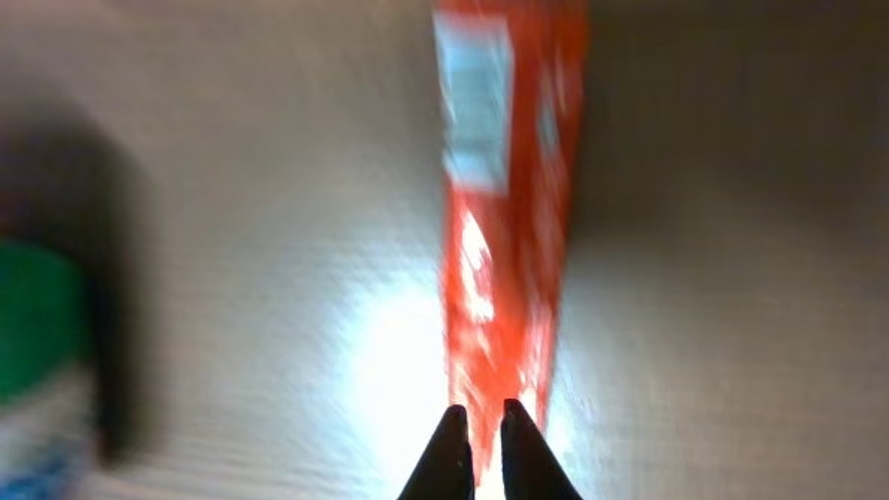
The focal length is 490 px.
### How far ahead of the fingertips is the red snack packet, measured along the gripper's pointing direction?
about 4.9 cm

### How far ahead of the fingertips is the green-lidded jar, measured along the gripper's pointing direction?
about 3.0 cm

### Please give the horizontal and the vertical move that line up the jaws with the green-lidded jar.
left 10.6 cm, up 0.9 cm

